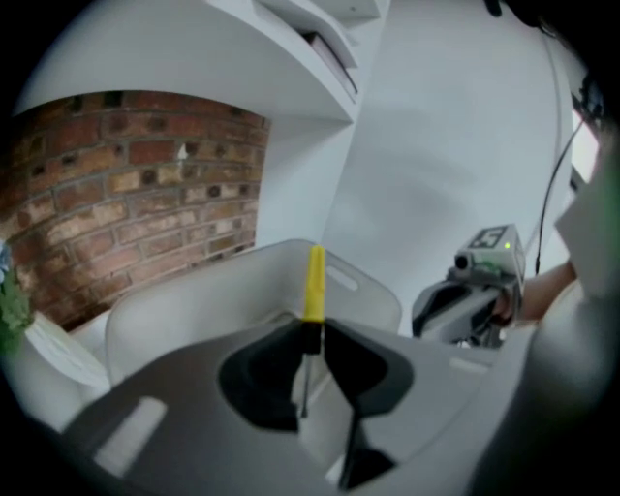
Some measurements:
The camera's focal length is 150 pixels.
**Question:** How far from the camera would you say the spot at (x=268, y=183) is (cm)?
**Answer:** 39.7 centimeters

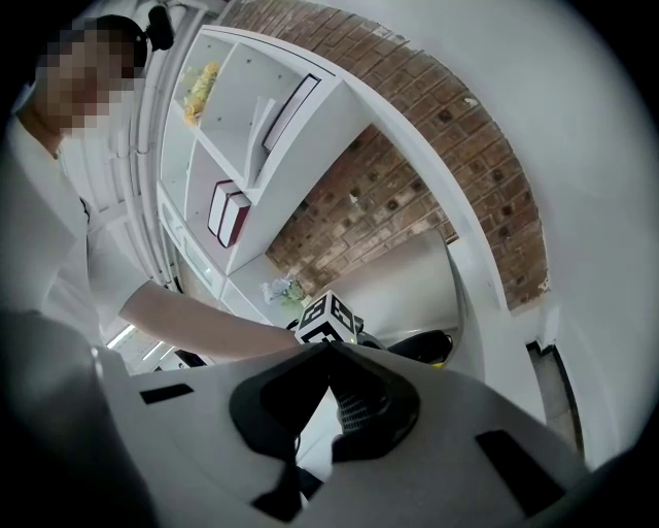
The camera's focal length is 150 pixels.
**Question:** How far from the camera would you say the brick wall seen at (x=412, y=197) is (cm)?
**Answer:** 44.4 centimeters

